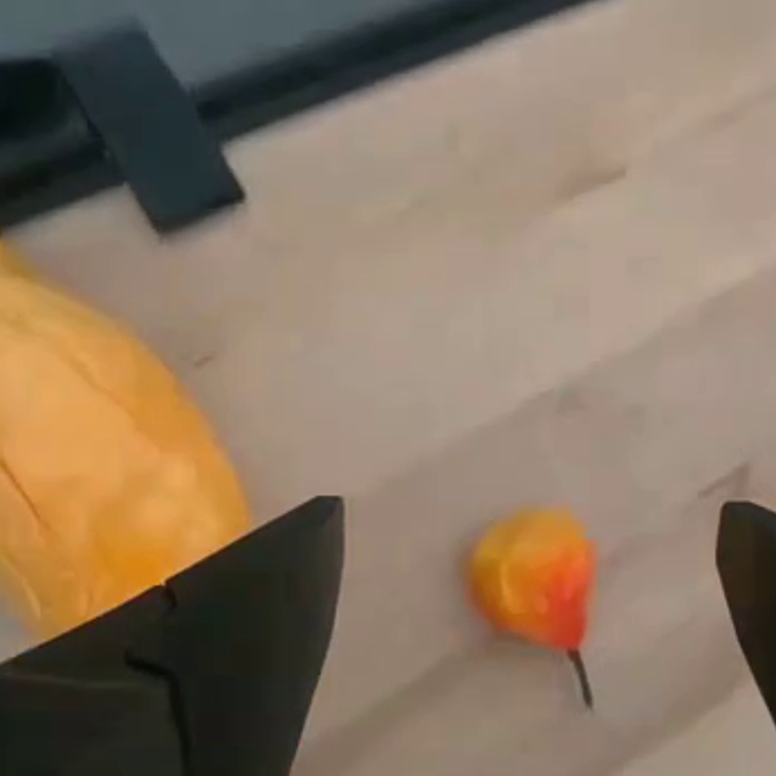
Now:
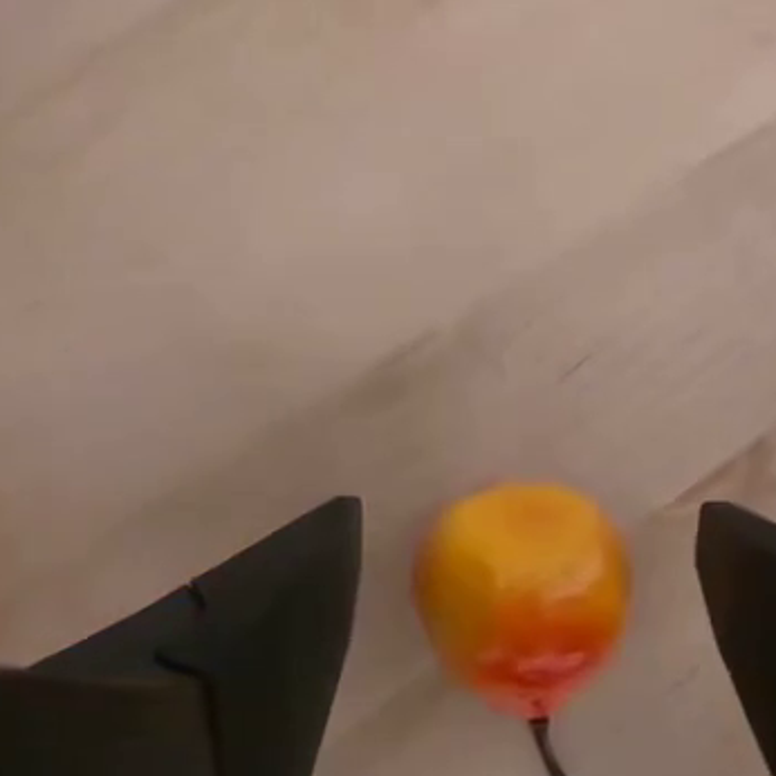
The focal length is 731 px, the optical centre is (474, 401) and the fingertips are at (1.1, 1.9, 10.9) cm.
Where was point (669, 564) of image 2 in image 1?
[687, 540]
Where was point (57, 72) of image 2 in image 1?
[351, 237]
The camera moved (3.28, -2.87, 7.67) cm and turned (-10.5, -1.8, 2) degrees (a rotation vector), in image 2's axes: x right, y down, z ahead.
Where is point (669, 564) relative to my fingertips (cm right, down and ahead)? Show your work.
Same point in image 1: (687, 540)
Lens distortion: small
Without the rotation = (687, 540) rotated by (10.5, 1.8, -2) degrees = (711, 397)
Shift in y = 397 - 564 = -167 px
Pixels from centre = 397 - 401 = -4 px
Depth = (focal length * move down - pixels from centre * move ahead) / shift = (731 * (-2.87) - (-4) * 7.67) / (-167) = (-2097.97 - (-30.68)) / (-167) = -2067.29 / (-167) = 12.4 cm
Right of the camera = (x - centre x) * depth / focal length = (669 - 474) * 12.4 / 731 = 3.3 cm
Down from the camera = (y - centre y) * depth / focal length = (564 - 401) * 12.4 / 731 = 2.8 cm
Offset = (right, down, depth) - fingertips = (3.3, 2.8, 12.4) - (1.1, 1.9, 10.9) = (2.2, 0.9, 1.5) cm
Would the fingertips close on that exact spot? maybe
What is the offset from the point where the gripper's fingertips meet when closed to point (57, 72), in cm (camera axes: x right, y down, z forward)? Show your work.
Same point in image 1: (351, 237)
Lens distortion: small
Without the rotation = (351, 237) rotated by (10.5, 1.8, -2) degrees = (359, 94)
Shift in x = 359 - 57 = 302 px
Pixels from centre = 359 - 474 = -115 px
Depth = (focal length * move right - pixels from centre * move ahead) / shift = (731 * 3.28 - (-115) * 7.67) / 302 = (2397.68 - (-882.05)) / 302 = 3279.73 / 302 = 10.9 cm
Right of the camera = (x - centre x) * depth / focal length = (57 - 474) * 10.9 / 731 = -6.2 cm
Down from the camera = (y - centre y) * depth / focal length = (72 - 401) * 10.9 / 731 = -4.9 cm
Offset = (right, down, depth) - fingertips = (-6.2, -4.9, 10.9) - (1.1, 1.9, 10.9) = (-7.3, -6.8, 0.0) cm
Would the fingertips close on that exact spot? no
